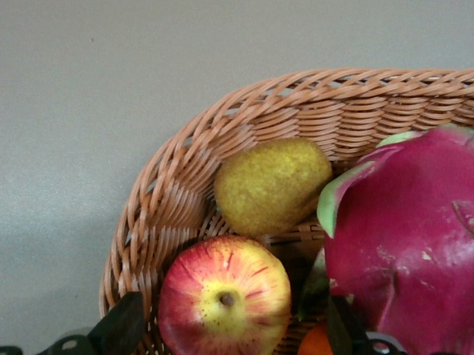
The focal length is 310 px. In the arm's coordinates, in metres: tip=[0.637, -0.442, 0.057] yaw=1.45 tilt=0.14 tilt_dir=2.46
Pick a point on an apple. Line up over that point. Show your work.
Apple: at (225, 307)
Spot straight below the gripper: (236, 312)
Offset right in the image: about -0.005 m
Offset up in the image: about 0.003 m
Image right, in the arm's axes = (cos(yaw), sin(yaw)) = (cos(1.45), sin(1.45)) = (0.121, 0.993)
Image up, in the arm's axes = (-sin(yaw), cos(yaw)) = (-0.993, 0.121)
Move = offset right * image right + offset up * image up = -0.005 * (0.121, 0.993) + 0.003 * (-0.993, 0.121) = (-0.004, -0.005) m
Target = tip + move = (0.637, -0.442) + (-0.004, -0.005) = (0.633, -0.447) m
Length of the move = sqrt((-0.004)^2 + (-0.005)^2) = 0.006 m
Lined up to begin with (within 0.02 m)? 0.006 < 0.02, so yes
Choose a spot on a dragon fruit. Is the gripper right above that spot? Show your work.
Dragon fruit: at (416, 221)
Spot straight below the gripper: (236, 312)
Offset right in the image: about 0.074 m
Offset up in the image: about 0.048 m
Image right, in the arm's axes = (cos(yaw), sin(yaw)) = (cos(1.45), sin(1.45)) = (0.121, 0.993)
Image up, in the arm's axes = (-sin(yaw), cos(yaw)) = (-0.993, 0.121)
Move = offset right * image right + offset up * image up = 0.074 * (0.121, 0.993) + 0.048 * (-0.993, 0.121) = (-0.039, 0.079) m
Target = tip + move = (0.637, -0.442) + (-0.039, 0.079) = (0.598, -0.363) m
Length of the move = sqrt((-0.039)^2 + 0.079^2) = 0.088 m
Lined up (within 0.02 m)? 0.088 >= 0.02, so no
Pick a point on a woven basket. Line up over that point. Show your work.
Woven basket: at (345, 110)
Spot straight below the gripper: (236, 312)
Offset right in the image: about 0.066 m
Offset up in the image: about 0.110 m
Image right, in the arm's axes = (cos(yaw), sin(yaw)) = (cos(1.45), sin(1.45)) = (0.121, 0.993)
Image up, in the arm's axes = (-sin(yaw), cos(yaw)) = (-0.993, 0.121)
Move = offset right * image right + offset up * image up = 0.066 * (0.121, 0.993) + 0.110 * (-0.993, 0.121) = (-0.101, 0.079) m
Target = tip + move = (0.637, -0.442) + (-0.101, 0.079) = (0.536, -0.363) m
Length of the move = sqrt((-0.101)^2 + 0.079^2) = 0.128 m
Lined up to begin with (within 0.02 m)? 0.128 >= 0.02, so no
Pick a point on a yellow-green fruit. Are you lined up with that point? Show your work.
Yellow-green fruit: at (268, 186)
Spot straight below the gripper: (236, 312)
Offset right in the image: about 0.018 m
Offset up in the image: about 0.066 m
Image right, in the arm's axes = (cos(yaw), sin(yaw)) = (cos(1.45), sin(1.45)) = (0.121, 0.993)
Image up, in the arm's axes = (-sin(yaw), cos(yaw)) = (-0.993, 0.121)
Move = offset right * image right + offset up * image up = 0.018 * (0.121, 0.993) + 0.066 * (-0.993, 0.121) = (-0.063, 0.026) m
Target = tip + move = (0.637, -0.442) + (-0.063, 0.026) = (0.574, -0.416) m
Length of the move = sqrt((-0.063)^2 + 0.026^2) = 0.068 m
Lined up (within 0.02 m)? 0.068 >= 0.02, so no
